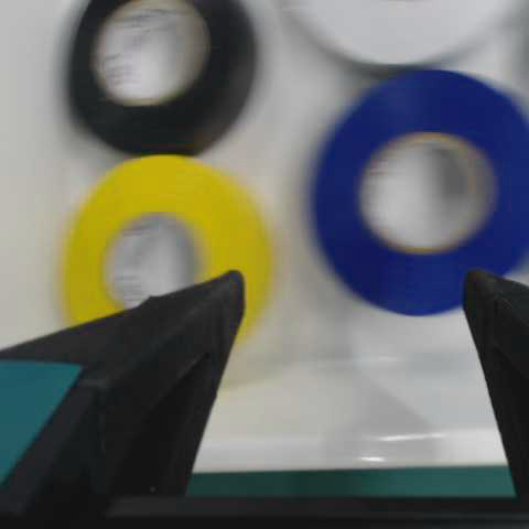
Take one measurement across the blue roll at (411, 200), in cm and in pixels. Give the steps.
Physical size ≈ 7.1 cm
Opposite edges: (327, 258), (527, 121)
Size in pixels = √((527 − 327)² + (258 − 121)²) = 242 px
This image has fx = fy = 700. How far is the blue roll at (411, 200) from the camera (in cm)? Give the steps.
Depth = focal length × physical size ÷ size in pixels = 700 × 7.1 ÷ 242 = 20.5 cm
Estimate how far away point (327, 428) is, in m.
0.202
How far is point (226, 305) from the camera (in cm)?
15.5
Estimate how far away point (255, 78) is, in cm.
24.1
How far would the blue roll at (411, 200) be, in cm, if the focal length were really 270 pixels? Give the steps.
Depth = focal length × physical size ÷ size in pixels = 270 × 7.1 ÷ 242 = 7.9 cm
